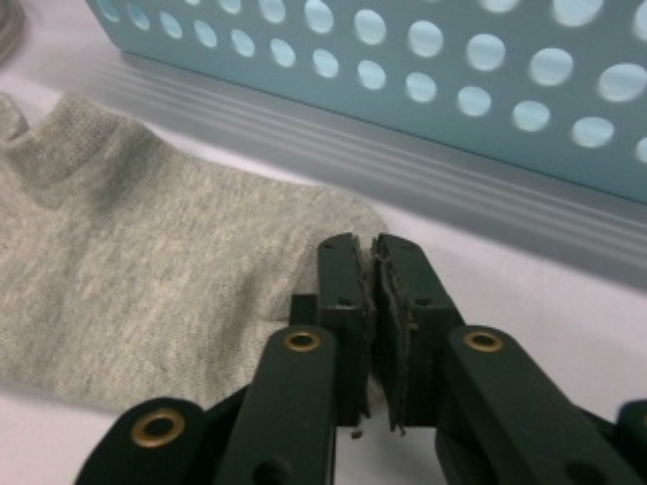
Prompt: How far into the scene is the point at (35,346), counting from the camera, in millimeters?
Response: 106 mm.

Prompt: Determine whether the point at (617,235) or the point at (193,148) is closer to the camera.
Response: The point at (617,235).

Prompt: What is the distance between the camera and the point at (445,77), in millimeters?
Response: 115 mm.

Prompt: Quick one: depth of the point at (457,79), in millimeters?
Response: 114 mm.

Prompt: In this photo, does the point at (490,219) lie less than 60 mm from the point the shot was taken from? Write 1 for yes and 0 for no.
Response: 0

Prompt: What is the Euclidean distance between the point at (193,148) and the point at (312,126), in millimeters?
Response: 42 mm.

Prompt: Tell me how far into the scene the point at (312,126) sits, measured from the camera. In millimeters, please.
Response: 149 mm.

